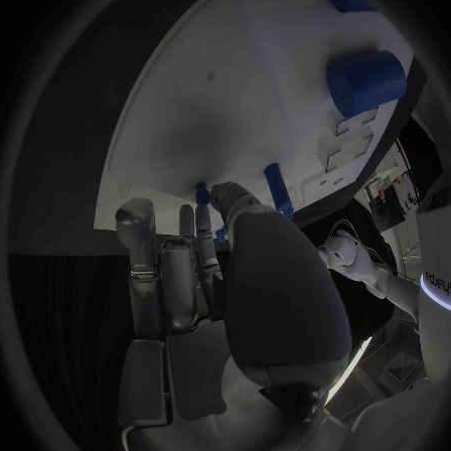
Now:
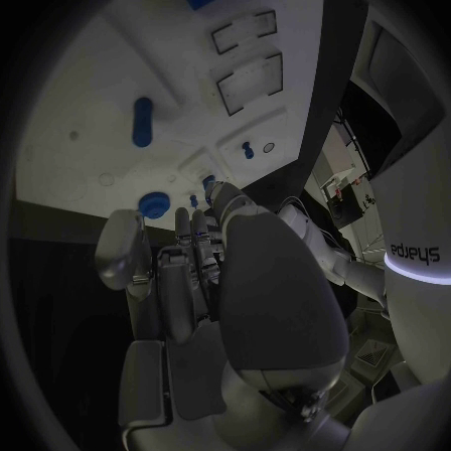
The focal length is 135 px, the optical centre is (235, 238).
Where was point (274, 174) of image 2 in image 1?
[333, 194]
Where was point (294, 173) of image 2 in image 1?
[348, 191]
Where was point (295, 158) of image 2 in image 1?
[352, 181]
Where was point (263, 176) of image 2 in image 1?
[324, 197]
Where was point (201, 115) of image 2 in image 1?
[301, 166]
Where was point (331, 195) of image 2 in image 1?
[374, 195]
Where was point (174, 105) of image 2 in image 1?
[291, 165]
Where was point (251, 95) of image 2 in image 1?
[344, 158]
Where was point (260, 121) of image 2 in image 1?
[338, 166]
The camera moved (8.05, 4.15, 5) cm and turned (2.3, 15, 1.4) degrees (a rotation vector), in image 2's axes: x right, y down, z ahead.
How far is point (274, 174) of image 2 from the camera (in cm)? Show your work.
Match in image 1: (333, 194)
Lens distortion: too large to triangulate
Estimated depth ≈ 32.1 cm
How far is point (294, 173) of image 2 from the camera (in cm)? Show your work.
Match in image 1: (348, 191)
Lens distortion: too large to triangulate
Estimated depth ≈ 35.6 cm
